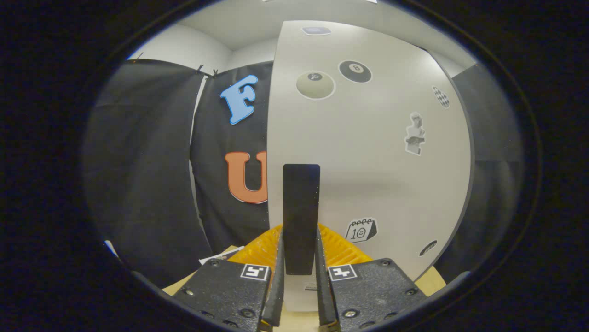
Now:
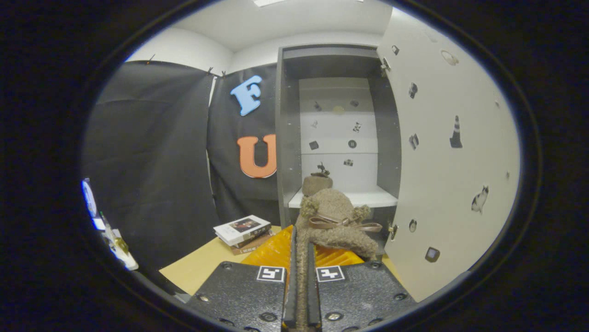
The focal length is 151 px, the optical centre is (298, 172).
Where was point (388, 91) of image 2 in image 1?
hidden
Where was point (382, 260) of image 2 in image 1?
hidden
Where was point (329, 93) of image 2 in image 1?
hidden
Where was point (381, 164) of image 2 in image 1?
hidden
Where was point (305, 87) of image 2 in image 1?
hidden
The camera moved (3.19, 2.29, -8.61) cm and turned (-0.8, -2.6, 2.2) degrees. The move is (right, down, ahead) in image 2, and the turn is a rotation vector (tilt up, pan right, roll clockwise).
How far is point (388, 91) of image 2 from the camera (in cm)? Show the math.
Same point in image 1: hidden, so can't triangulate
Depth by eye ≈ 37.6 cm
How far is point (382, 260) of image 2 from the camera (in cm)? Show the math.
Same point in image 1: hidden, so can't triangulate
Depth by eye ≈ 45.4 cm
